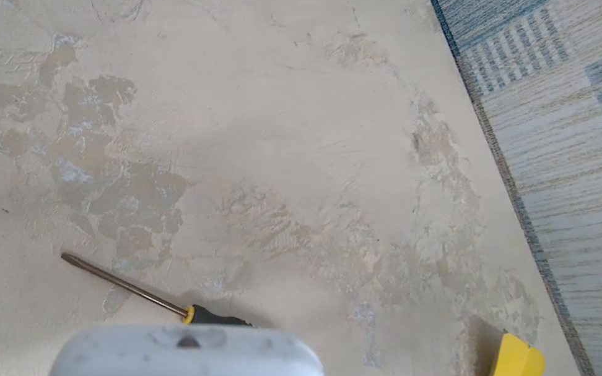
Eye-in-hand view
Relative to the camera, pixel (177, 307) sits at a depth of 29.2 cm.
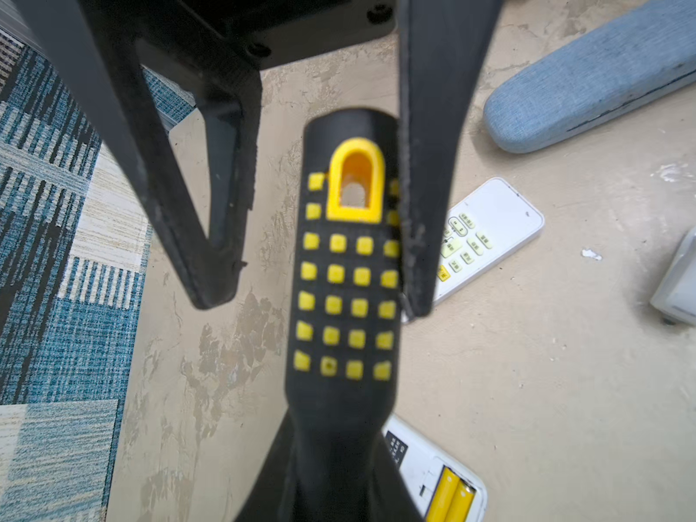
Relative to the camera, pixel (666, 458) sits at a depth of 17.4 cm.
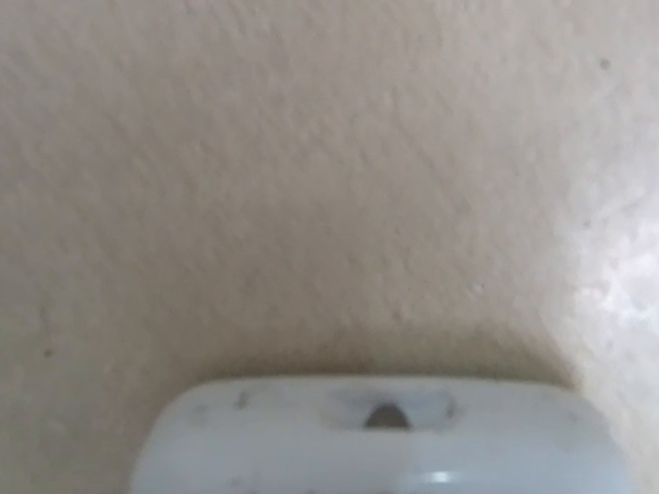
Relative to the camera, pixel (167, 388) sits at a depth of 8.0 cm.
